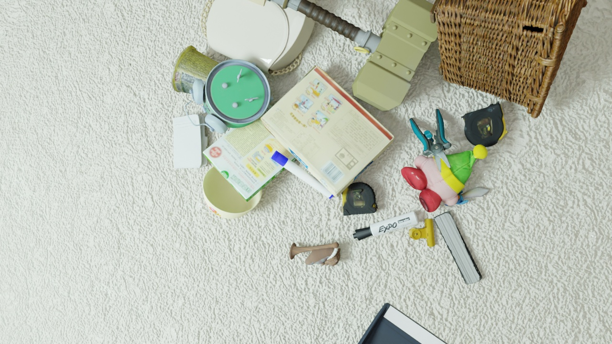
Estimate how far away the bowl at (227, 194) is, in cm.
89.1
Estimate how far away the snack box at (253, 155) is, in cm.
87.4
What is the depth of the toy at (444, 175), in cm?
77.8
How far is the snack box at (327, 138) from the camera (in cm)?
83.5
